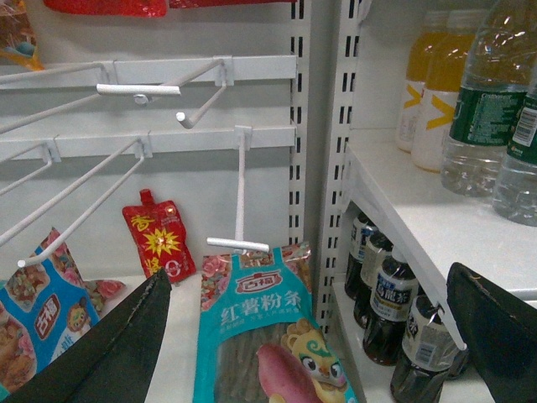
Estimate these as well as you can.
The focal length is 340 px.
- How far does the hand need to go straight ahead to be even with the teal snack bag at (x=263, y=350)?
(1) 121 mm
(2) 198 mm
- 2
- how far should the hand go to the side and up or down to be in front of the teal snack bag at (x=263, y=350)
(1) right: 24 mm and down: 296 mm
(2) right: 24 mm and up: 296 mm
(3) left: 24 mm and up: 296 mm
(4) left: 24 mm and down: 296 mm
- 4
